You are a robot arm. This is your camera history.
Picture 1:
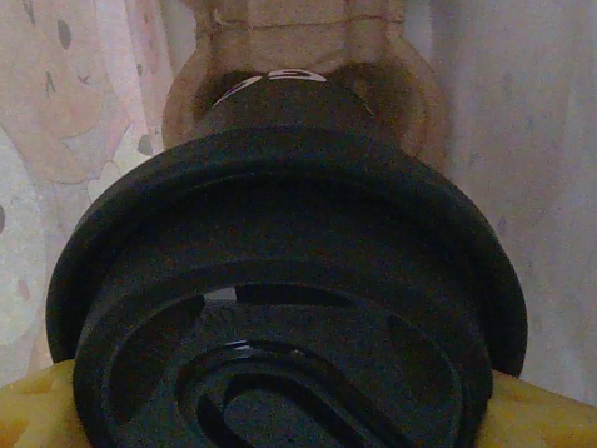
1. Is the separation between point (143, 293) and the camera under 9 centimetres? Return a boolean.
true
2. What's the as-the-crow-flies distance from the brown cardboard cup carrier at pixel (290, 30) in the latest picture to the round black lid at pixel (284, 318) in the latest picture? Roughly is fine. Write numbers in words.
twelve centimetres
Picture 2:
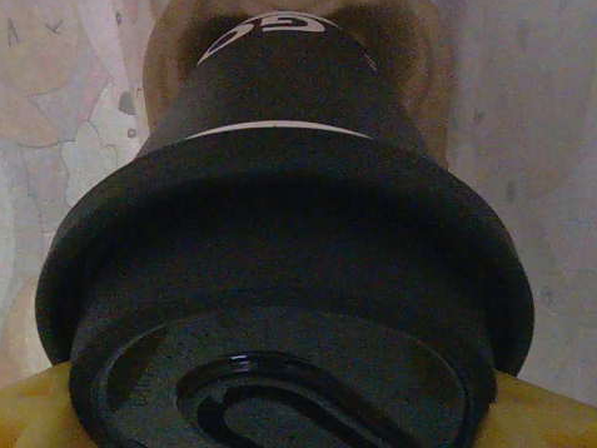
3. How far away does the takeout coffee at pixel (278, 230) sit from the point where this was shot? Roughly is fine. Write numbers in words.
seven centimetres
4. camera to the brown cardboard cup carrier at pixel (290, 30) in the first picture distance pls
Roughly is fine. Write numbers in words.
sixteen centimetres
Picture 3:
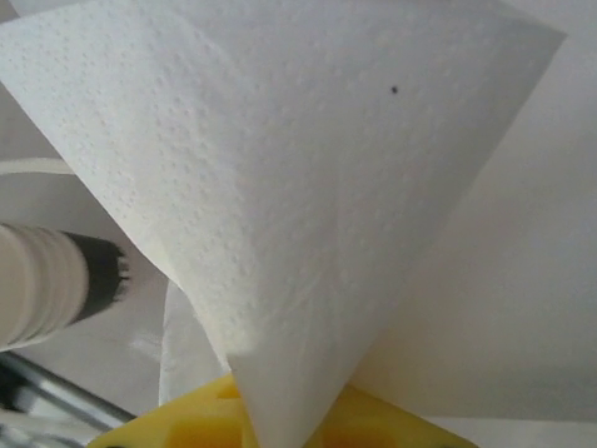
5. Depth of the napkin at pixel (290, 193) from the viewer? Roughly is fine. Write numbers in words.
six centimetres
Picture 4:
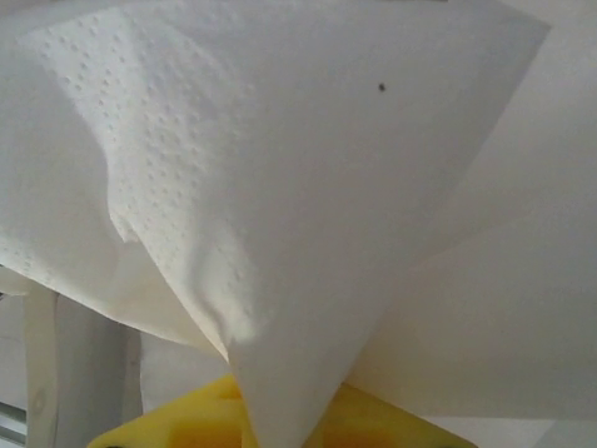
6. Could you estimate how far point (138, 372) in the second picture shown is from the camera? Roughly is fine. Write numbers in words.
eight centimetres
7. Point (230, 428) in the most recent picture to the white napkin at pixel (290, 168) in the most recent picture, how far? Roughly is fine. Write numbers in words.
four centimetres
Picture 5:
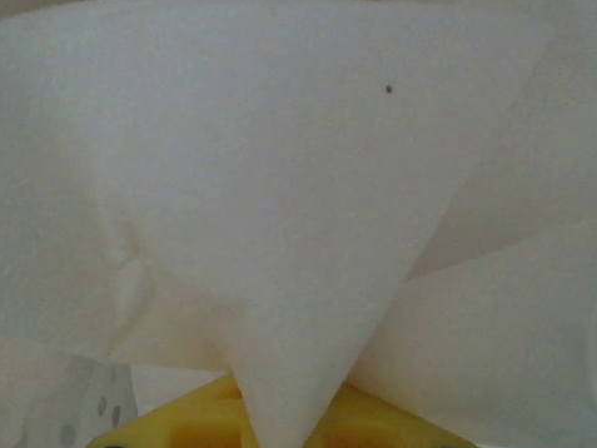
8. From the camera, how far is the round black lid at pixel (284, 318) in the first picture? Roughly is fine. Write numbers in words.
seven centimetres
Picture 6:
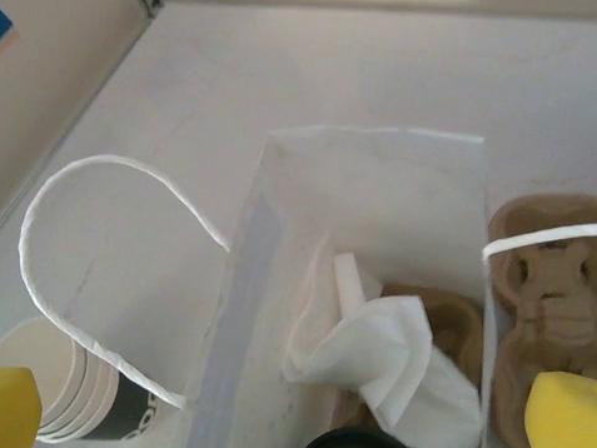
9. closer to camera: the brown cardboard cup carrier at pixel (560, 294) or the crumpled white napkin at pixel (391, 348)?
the crumpled white napkin
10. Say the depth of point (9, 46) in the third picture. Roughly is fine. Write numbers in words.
seven centimetres
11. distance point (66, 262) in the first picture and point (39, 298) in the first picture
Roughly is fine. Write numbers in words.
twenty-two centimetres
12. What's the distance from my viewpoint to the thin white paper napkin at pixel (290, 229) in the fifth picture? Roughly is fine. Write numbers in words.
five centimetres
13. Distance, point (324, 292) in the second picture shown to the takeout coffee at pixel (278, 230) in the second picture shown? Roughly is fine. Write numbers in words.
one centimetre
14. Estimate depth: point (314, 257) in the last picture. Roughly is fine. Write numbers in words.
thirty-five centimetres
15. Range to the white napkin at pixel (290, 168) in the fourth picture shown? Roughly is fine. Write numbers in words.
seven centimetres
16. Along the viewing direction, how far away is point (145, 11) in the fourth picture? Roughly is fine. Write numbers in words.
seven centimetres
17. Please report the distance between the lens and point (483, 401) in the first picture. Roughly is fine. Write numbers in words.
eight centimetres
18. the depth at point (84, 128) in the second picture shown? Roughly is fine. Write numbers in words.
twenty-two centimetres
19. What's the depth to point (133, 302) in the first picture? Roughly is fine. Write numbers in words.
seven centimetres
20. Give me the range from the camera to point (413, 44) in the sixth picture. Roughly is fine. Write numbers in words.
sixty-three centimetres
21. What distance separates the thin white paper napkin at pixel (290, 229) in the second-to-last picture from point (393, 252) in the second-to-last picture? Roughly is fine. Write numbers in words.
one centimetre
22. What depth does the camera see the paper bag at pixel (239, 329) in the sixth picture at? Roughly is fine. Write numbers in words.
twenty-six centimetres
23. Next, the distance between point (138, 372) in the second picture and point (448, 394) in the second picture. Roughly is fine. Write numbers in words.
five centimetres
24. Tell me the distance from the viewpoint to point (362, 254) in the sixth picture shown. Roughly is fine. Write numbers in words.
thirty-six centimetres
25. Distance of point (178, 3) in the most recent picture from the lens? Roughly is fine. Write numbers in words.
eighty-five centimetres
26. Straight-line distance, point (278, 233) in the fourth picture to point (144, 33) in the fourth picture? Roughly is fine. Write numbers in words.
three centimetres
